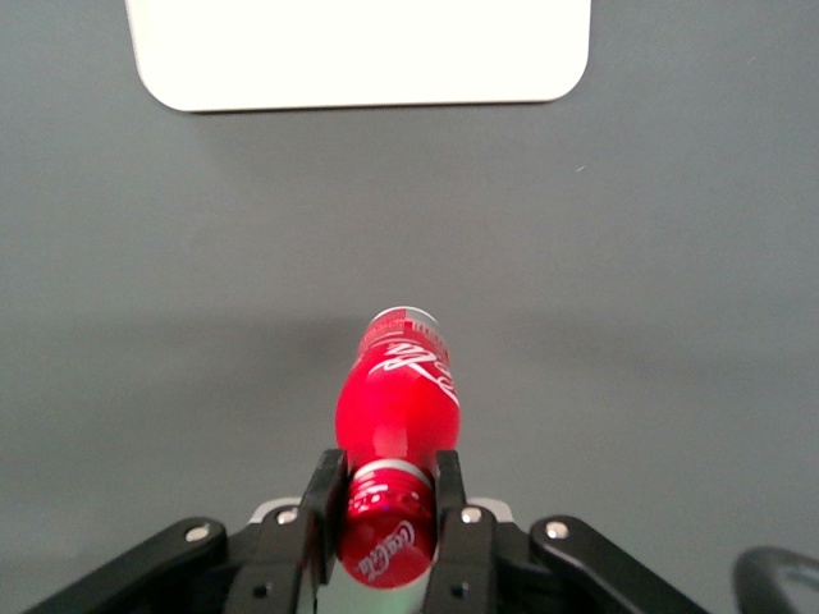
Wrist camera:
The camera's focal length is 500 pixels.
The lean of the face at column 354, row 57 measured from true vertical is 90°.
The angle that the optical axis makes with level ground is 73°.
